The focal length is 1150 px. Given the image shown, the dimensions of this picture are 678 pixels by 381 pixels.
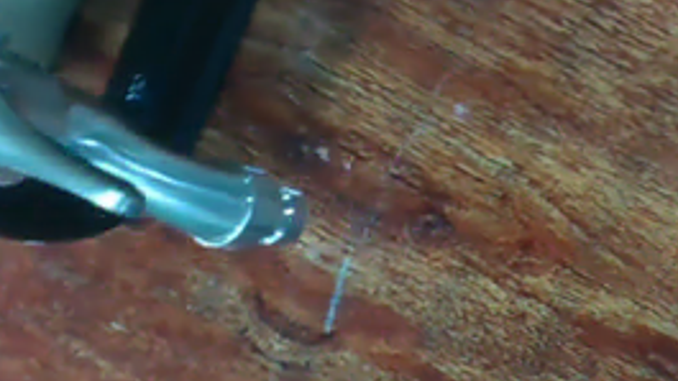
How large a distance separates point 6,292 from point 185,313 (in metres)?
0.069

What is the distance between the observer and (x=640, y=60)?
42.1cm

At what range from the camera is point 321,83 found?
1.430 feet

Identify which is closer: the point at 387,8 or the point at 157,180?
the point at 157,180

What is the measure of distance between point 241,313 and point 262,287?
13mm

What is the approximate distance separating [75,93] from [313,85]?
0.528 feet

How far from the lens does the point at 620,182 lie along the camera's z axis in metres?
0.426

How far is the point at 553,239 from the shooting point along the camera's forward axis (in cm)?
43.1

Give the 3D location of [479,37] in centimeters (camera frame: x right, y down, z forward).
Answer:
(5.3, -5.7, 42.7)

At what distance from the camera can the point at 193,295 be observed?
0.449m

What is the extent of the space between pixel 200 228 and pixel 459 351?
0.180 meters

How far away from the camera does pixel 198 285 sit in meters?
0.449

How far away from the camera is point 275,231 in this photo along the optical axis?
0.299 meters

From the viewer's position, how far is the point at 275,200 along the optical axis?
0.298m

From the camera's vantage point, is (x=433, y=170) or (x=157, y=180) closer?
(x=157, y=180)

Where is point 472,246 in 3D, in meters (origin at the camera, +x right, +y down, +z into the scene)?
(0.050, 0.021, 0.435)

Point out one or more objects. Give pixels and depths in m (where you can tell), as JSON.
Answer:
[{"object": "short lever", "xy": [208, 205], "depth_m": 0.285}, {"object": "water tap", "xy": [34, 147]}]
